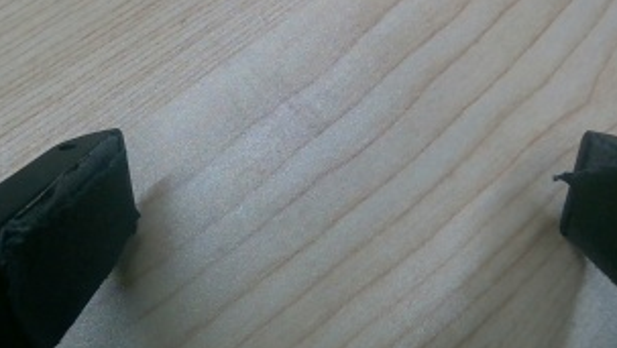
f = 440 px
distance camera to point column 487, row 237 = 10.0 centimeters.
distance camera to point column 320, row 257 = 9.8 centimeters.
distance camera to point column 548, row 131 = 10.7 centimeters.
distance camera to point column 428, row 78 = 11.2 centimeters.
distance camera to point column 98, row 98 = 11.1 centimeters.
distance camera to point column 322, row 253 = 9.9 centimeters.
